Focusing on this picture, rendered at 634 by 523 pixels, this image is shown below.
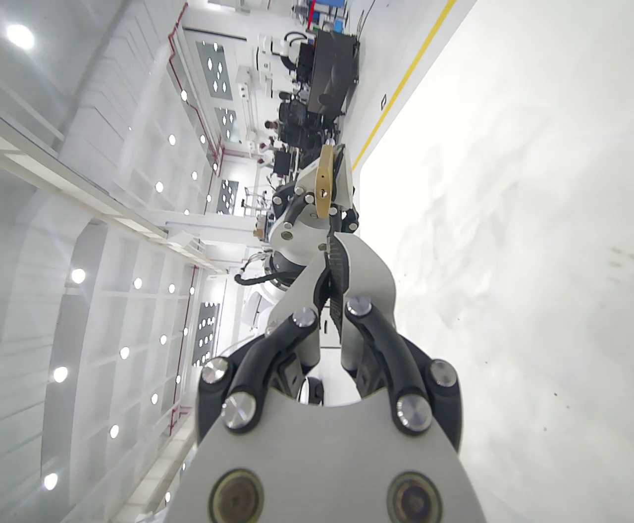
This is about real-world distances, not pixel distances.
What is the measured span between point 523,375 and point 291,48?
14.387ft

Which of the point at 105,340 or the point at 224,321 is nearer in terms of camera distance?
the point at 105,340

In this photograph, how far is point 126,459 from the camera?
372.9 cm

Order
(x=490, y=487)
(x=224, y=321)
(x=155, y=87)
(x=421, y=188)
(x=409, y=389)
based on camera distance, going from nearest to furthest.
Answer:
(x=409, y=389)
(x=490, y=487)
(x=421, y=188)
(x=155, y=87)
(x=224, y=321)

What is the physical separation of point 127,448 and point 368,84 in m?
7.04

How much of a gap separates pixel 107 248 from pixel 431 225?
14.709 ft

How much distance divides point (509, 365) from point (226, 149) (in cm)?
733.4

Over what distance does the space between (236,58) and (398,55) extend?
4.42 meters

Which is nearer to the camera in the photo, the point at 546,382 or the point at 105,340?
the point at 546,382

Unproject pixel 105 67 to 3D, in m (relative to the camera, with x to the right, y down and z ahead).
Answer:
(-2.862, -2.411, 2.864)

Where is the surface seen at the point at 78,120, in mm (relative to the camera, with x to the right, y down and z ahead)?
(-2977, -1577, 2656)

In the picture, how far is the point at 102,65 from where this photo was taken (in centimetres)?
286.3

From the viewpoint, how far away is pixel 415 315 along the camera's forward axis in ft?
1.30

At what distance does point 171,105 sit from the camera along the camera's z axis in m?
4.51

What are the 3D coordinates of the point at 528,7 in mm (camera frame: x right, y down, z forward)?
(222, -256, 220)

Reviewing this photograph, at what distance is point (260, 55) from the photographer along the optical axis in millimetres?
3424

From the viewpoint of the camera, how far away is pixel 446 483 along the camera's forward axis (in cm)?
4.3

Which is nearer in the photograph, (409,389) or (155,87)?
(409,389)

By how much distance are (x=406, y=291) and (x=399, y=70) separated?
93.72 inches

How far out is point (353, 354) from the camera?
0.292ft

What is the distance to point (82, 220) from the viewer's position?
2.79 metres

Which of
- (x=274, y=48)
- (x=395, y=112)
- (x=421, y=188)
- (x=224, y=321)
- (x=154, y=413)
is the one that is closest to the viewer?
(x=421, y=188)

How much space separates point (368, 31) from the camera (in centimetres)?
307.1
